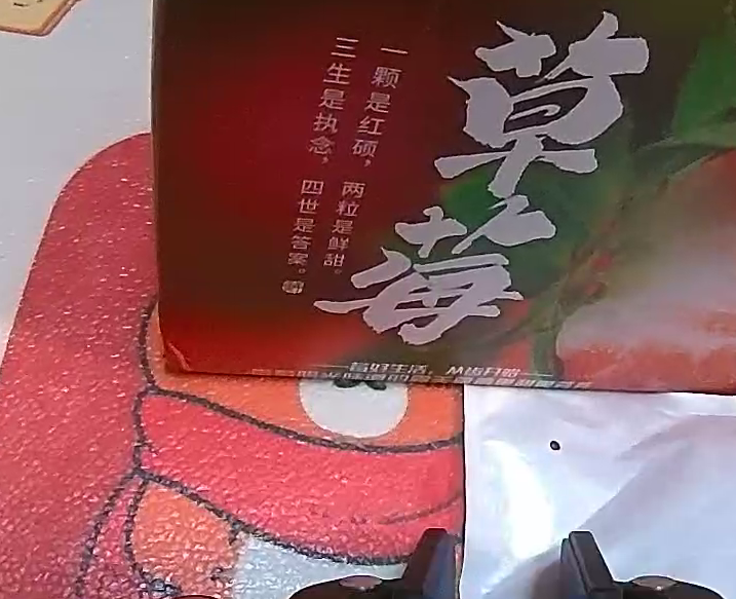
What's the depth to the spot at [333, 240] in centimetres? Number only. 14.4
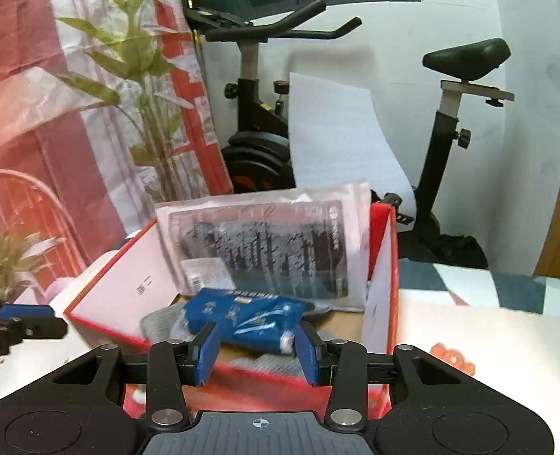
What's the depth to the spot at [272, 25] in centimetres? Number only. 53.5
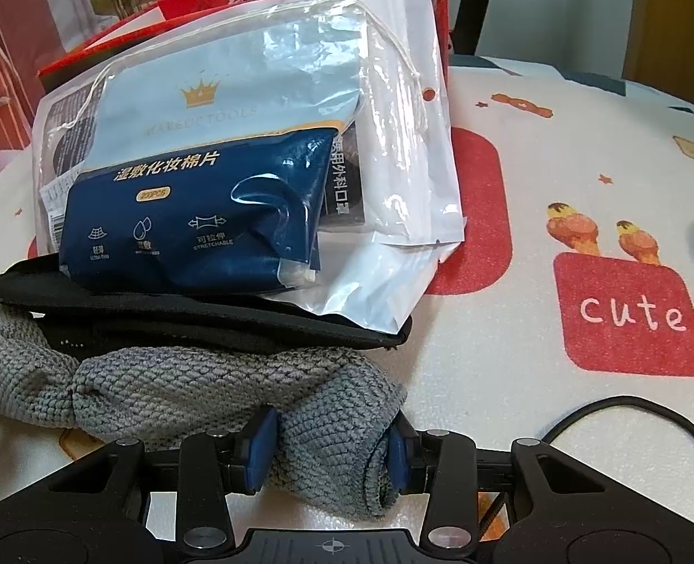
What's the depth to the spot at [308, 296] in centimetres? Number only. 17.0
